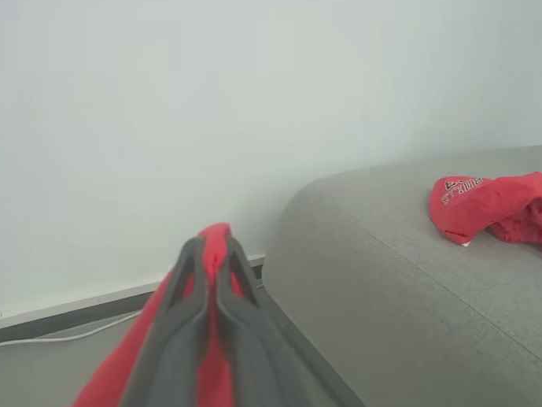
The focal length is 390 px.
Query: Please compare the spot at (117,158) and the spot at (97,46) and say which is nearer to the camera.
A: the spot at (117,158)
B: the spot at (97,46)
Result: B
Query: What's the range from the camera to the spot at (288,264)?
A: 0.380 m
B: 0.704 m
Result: B
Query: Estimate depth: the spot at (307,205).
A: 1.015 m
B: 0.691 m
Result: B
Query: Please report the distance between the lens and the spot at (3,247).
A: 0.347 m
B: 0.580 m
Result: B
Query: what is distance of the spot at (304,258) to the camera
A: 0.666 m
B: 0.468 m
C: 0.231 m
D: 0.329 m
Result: A
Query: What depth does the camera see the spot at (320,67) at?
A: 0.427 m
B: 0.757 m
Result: B
